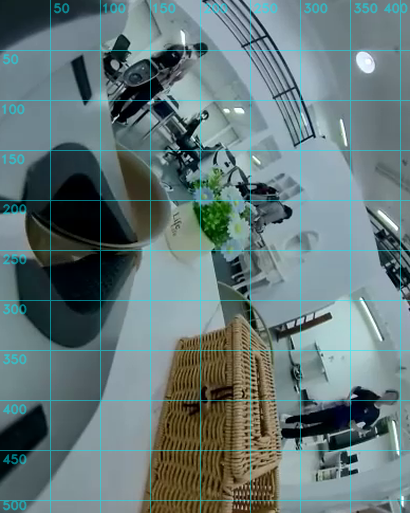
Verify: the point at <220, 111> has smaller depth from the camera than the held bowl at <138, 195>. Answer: nope
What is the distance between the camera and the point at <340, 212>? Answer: 2.11 m
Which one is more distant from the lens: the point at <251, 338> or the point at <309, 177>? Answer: the point at <309, 177>
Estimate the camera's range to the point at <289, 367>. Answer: 2.87 m
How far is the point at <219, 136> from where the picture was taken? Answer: 3.43 m
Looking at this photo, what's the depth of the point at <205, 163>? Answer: 3.26 m
